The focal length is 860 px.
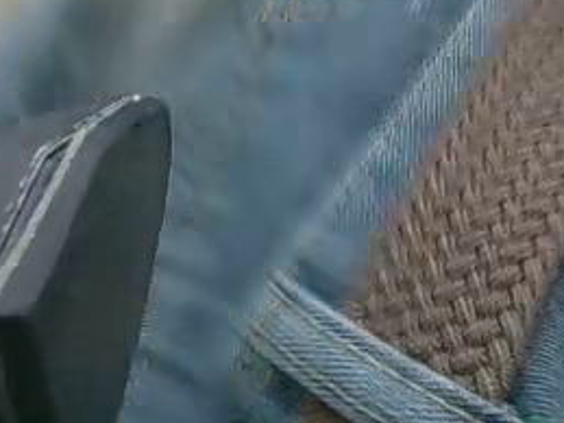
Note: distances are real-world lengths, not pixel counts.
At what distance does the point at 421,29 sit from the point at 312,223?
0.054 m

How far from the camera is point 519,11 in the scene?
179mm

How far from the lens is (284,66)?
186 millimetres

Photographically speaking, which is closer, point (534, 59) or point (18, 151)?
point (18, 151)

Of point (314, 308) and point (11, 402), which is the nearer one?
point (11, 402)

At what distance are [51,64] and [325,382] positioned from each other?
3.70 inches

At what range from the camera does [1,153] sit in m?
0.077

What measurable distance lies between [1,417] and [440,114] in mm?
120

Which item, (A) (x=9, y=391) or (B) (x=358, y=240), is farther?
(B) (x=358, y=240)

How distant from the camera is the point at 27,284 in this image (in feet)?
0.211

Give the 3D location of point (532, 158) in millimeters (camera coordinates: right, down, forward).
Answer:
(46, -10, 156)

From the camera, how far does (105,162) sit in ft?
0.253

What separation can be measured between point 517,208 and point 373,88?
0.145ft

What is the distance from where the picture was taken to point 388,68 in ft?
0.598

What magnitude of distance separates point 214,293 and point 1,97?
66 millimetres

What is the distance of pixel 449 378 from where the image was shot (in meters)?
0.140

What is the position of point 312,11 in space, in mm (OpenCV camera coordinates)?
(7, -45, 193)

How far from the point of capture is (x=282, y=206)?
0.168 metres

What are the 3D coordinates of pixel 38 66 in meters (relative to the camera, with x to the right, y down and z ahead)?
(-0.053, -0.032, 0.191)

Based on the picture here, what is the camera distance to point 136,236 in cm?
8.7

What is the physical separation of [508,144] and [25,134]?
0.103m
